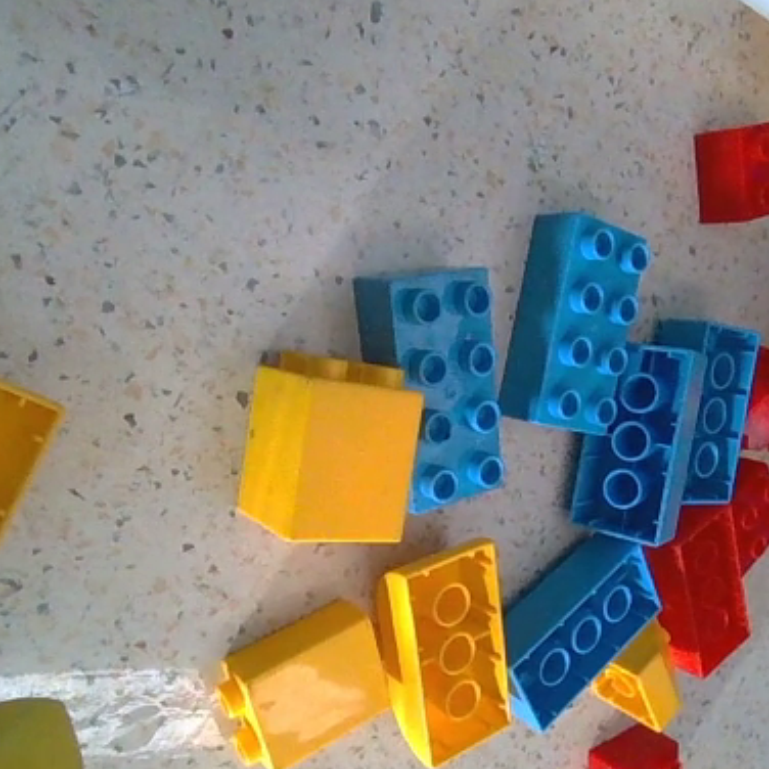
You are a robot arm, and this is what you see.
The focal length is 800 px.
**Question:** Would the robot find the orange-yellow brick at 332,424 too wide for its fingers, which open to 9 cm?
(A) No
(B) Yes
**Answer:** (A)

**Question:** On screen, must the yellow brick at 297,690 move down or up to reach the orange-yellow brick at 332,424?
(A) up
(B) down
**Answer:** (A)

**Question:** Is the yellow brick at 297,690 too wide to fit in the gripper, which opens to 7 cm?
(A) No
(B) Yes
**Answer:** (A)

